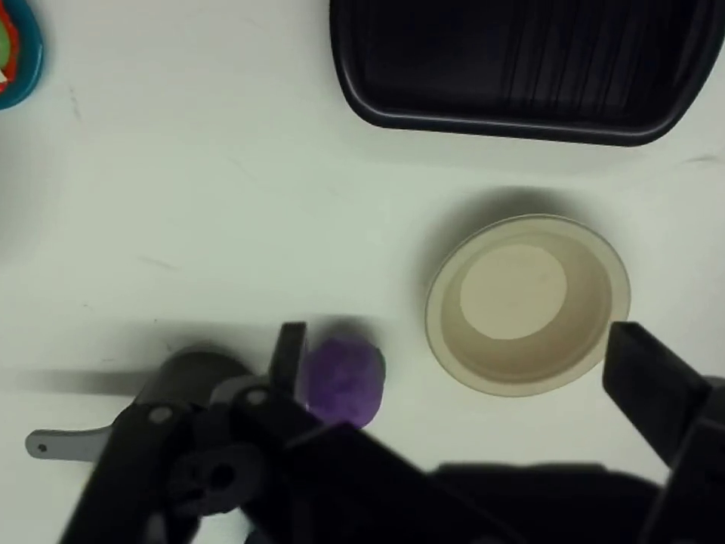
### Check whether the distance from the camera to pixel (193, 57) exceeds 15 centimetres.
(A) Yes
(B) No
A

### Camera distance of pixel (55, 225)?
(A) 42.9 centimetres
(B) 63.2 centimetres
A

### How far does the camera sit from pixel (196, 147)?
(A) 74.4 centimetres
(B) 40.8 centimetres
B

